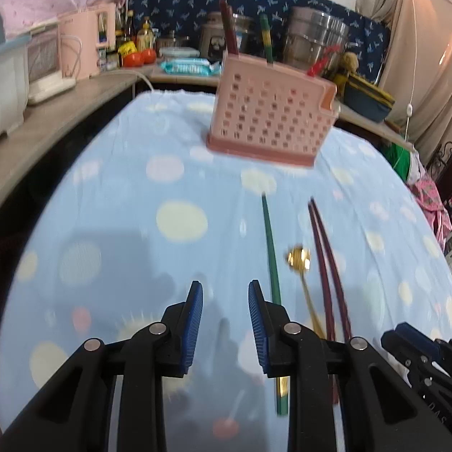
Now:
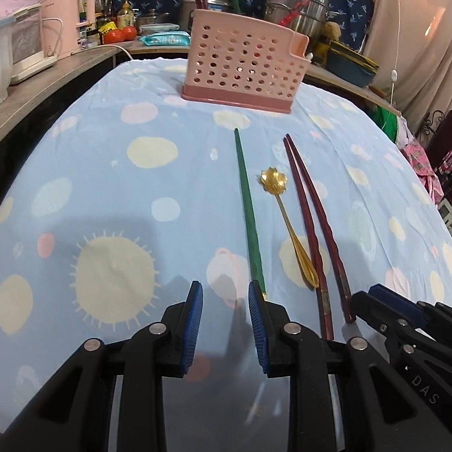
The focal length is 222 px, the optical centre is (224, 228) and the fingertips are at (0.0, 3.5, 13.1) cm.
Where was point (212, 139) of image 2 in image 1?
[240, 207]
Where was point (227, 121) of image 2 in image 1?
[254, 183]
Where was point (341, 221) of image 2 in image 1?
[355, 294]
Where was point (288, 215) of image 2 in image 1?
[310, 295]
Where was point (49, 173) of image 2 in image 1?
[74, 230]
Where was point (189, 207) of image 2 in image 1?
[219, 289]
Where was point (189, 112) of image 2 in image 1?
[216, 172]
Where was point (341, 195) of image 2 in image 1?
[358, 265]
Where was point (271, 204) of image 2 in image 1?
[296, 284]
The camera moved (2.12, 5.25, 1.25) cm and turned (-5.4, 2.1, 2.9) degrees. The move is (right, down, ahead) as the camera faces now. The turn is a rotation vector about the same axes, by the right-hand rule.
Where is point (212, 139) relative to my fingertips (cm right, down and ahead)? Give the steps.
Match in image 1: (240, 207)
Lens distortion: too large to triangulate
Estimated depth ≈ 23.6 cm
Right of the camera ≈ -1.4 cm
Down from the camera ≈ -10.0 cm
From the fingertips = (right, down, depth) - fingertips = (-1.4, -10.0, 23.6) - (0.0, 3.5, 13.1) = (-1.4, -13.5, 10.5) cm
Between the fingers? no
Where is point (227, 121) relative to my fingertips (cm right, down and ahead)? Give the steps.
Match in image 1: (254, 183)
Lens distortion: too large to triangulate
Estimated depth ≈ 26.4 cm
Right of the camera ≈ 0.4 cm
Down from the camera ≈ -13.9 cm
From the fingertips = (right, down, depth) - fingertips = (0.4, -13.9, 26.4) - (0.0, 3.5, 13.1) = (0.4, -17.4, 13.3) cm
Between the fingers? no
